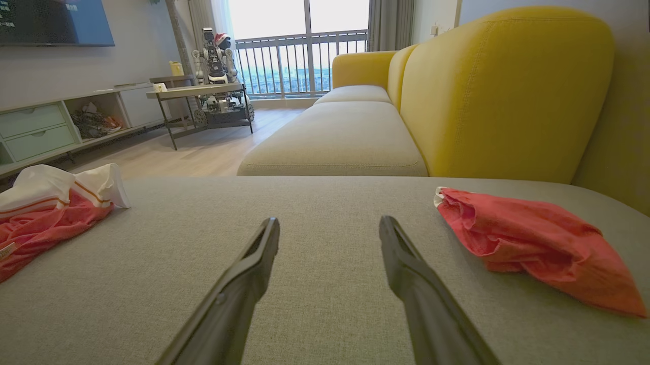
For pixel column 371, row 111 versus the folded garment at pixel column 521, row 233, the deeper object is pixel column 371, row 111.
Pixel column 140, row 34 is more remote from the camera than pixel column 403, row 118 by 1.40 m.
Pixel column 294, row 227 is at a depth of 0.33 m.
